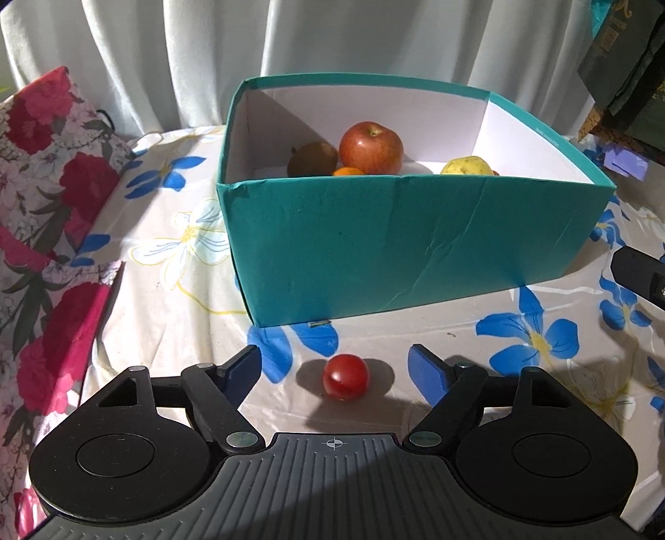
1. Find the real distance, not the image one, between the teal box at (395, 241) and the red apple at (371, 148). Say it as you would aloud.
Fifteen centimetres.
2. Which of these two is further from the camera: the flowered tablecloth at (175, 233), the small red tomato?
The flowered tablecloth.
3. Which is the more distant of the pale curtain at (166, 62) and the brown kiwi?
The pale curtain.
4. Looking at this photo, what's the depth of the teal box? Say it as you would aloud.
Sixteen centimetres.
